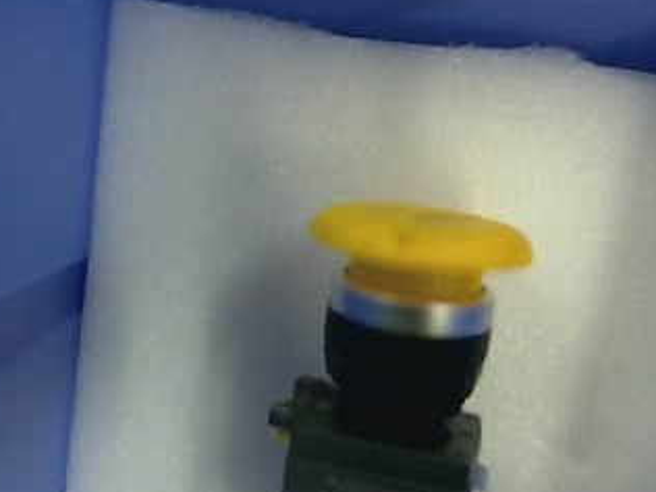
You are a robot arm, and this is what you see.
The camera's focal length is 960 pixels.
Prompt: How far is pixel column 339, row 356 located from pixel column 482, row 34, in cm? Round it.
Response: 7 centimetres

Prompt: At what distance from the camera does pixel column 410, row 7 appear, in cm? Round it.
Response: Pixel column 410, row 7 sits about 19 centimetres away.

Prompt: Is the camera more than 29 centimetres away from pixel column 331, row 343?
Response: no

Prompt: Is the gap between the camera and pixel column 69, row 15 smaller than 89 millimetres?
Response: no

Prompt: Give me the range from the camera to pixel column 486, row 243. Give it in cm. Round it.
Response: Approximately 18 centimetres.

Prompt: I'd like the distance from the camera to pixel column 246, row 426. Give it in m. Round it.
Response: Pixel column 246, row 426 sits about 0.21 metres away.

